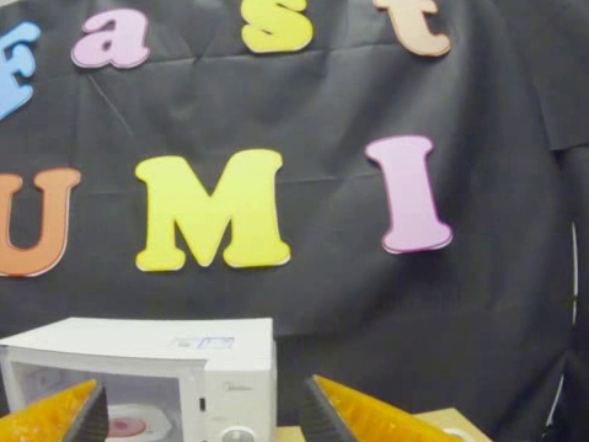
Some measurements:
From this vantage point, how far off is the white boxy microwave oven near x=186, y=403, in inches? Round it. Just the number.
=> 18
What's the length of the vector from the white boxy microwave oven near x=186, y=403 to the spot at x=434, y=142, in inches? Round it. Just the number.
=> 30
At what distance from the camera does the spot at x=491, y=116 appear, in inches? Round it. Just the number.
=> 33
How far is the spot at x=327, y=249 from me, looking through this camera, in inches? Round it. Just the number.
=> 32
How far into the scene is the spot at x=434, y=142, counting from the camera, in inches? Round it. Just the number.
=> 33
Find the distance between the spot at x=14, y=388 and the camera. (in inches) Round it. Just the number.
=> 17
